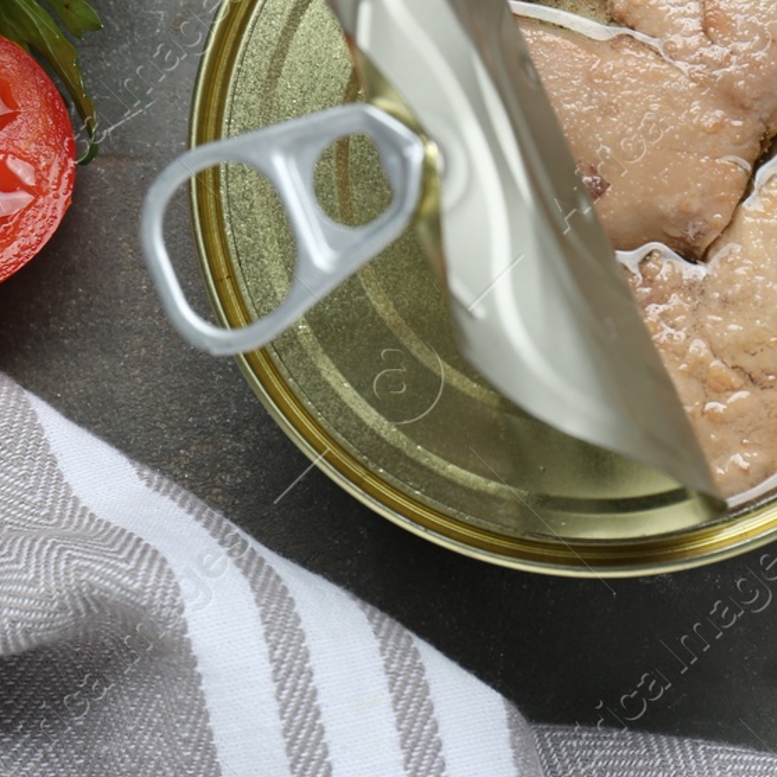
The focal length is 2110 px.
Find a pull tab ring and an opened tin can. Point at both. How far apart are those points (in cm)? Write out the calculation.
Pull tab ring: at (302, 210), depth ≈ 18.3 cm
Opened tin can: at (397, 302), depth ≈ 23.9 cm
Offset across the image ≈ 1.3 cm
Depth offset = 23.9 − 18.3 = 5.6 cm
Straight-line distance = √(offset across the image² + depth offset²) = √(1.3² + 5.6²) = 5.7 cm
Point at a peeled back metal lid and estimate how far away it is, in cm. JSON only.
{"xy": [496, 166], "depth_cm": 19.2}
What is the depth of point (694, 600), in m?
0.264
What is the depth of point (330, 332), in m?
0.240
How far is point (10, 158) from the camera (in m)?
0.250
